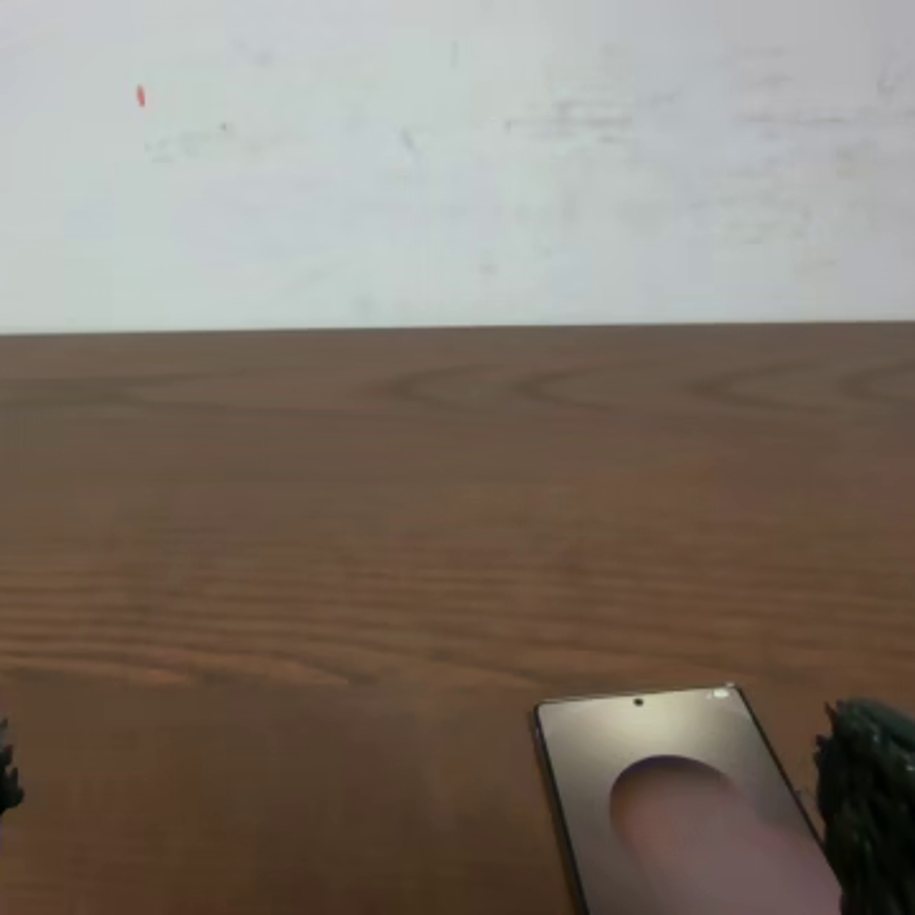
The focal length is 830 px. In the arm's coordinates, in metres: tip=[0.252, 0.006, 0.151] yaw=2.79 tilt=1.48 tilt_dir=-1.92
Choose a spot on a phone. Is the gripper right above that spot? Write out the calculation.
Phone: at (684, 827)
Going straight down, the gripper lands: below the image
Offset right in the image ≈ 0.090 m
Offset up in the image ≈ 0.101 m
Image right, in the arm's axes = (cos(yaw), sin(yaw)) = (cos(2.79), sin(2.79)) = (-0.939, 0.344)
Image up, in the arm's axes = (-sin(yaw), cos(yaw)) = (-0.344, -0.939)
Move = offset right × image right + offset up × image up = 0.090 × (-0.939, 0.344) + 0.101 × (-0.344, -0.939) = (-0.119, -0.064) m
New position = tip + move = (0.252, 0.006) + (-0.119, -0.064) = (0.133, -0.058) m
Length of the move = √((-0.119)² + (-0.064)²) = 0.135 m
Lined up (within 0.02 m)? 0.135 ≥ 0.02, so no
